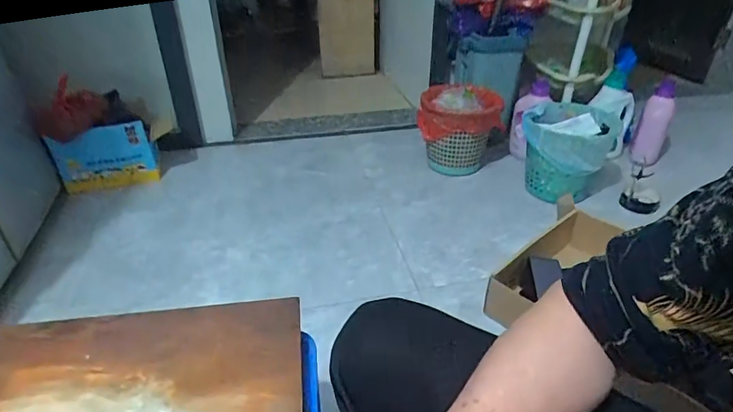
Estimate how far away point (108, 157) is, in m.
1.32
